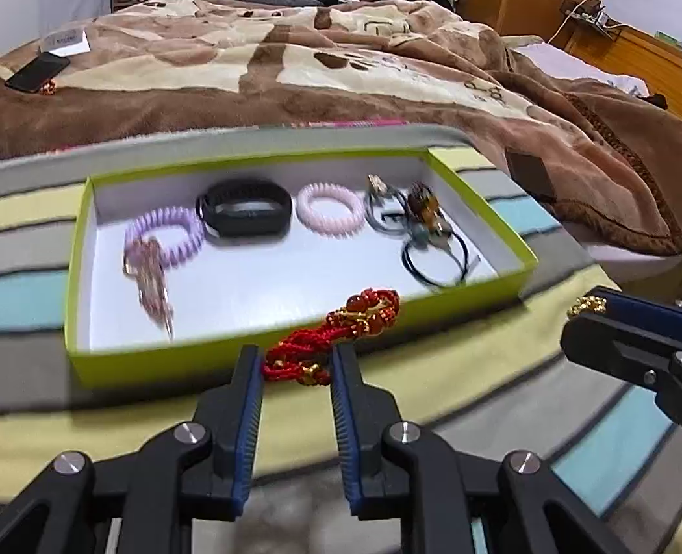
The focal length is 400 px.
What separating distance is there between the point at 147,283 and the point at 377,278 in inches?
5.51

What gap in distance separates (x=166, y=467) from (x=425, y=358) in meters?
0.169

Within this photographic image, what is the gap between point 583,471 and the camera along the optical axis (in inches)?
6.89

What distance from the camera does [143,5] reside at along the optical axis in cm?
104.8

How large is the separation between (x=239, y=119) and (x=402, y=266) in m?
0.362

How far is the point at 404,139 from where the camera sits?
412 millimetres

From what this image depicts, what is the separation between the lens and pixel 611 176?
2.131 feet

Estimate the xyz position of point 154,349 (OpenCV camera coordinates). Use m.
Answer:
(-0.078, 0.032, 0.154)

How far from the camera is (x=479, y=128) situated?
67.3cm

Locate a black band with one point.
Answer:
(245, 210)

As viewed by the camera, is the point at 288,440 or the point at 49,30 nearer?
the point at 288,440

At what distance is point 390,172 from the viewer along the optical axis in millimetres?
331

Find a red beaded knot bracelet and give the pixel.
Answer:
(353, 322)

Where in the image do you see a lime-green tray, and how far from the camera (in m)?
[145, 363], 0.159 m

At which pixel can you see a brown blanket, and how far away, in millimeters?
(300, 65), 745 millimeters

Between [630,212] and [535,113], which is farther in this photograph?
[535,113]

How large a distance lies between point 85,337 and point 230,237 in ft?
0.383

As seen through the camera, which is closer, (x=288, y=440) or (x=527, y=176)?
(x=288, y=440)

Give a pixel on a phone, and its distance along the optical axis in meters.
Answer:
(37, 73), 0.539 meters

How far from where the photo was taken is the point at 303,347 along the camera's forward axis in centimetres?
12.8

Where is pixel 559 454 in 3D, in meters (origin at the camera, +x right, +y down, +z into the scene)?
(0.123, 0.099, 0.182)

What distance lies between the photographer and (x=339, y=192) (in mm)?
303
